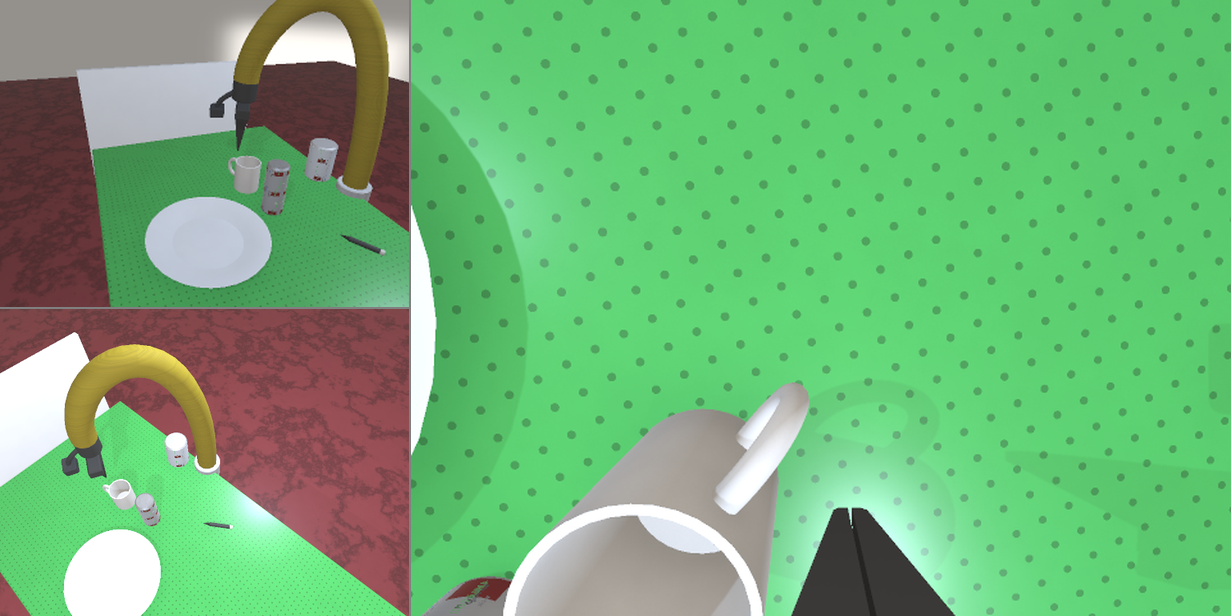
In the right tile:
[request] Is the mug seen at (662, 550) inside 6.3 centimeters of the manipulator's finger tips? (Y/N)
[reply] N
